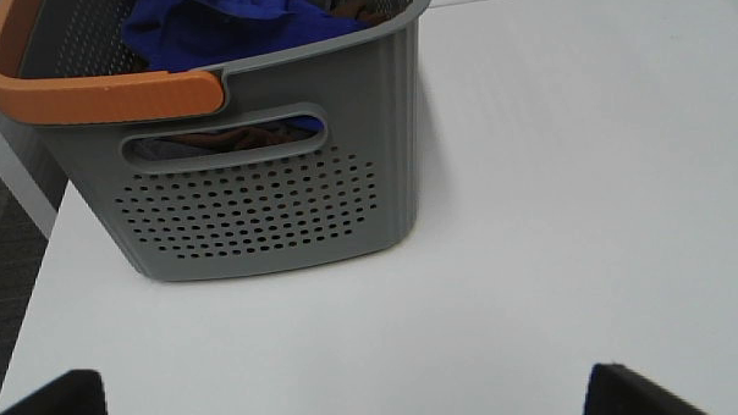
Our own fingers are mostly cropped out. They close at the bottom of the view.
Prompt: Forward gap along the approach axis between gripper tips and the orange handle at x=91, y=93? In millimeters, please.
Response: 220 mm

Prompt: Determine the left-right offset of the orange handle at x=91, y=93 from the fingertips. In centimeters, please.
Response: 12.7 cm left

